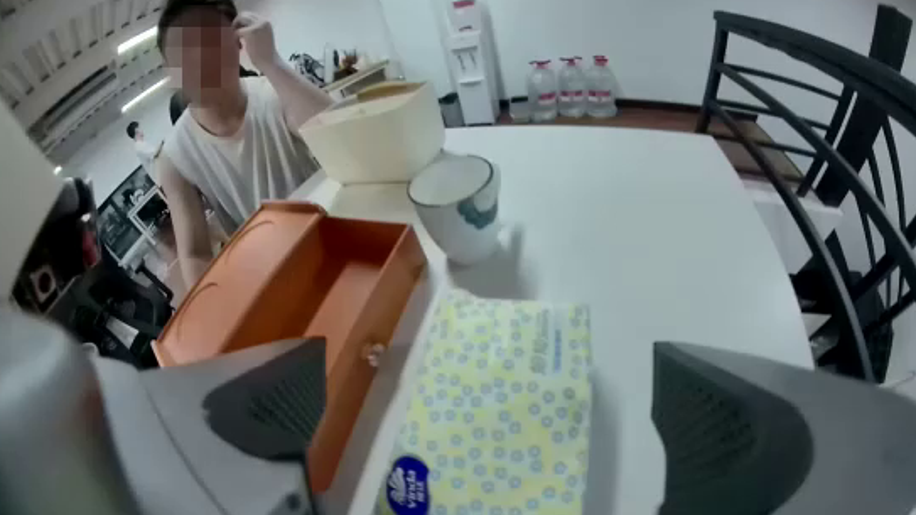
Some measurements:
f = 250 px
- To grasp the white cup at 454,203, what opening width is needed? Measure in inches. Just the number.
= 2.8
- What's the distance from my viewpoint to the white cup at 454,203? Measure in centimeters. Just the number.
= 19.6
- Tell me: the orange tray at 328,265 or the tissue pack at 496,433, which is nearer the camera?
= tissue pack
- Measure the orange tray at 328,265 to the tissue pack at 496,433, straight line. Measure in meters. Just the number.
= 0.254
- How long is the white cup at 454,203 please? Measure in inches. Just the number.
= 4.1
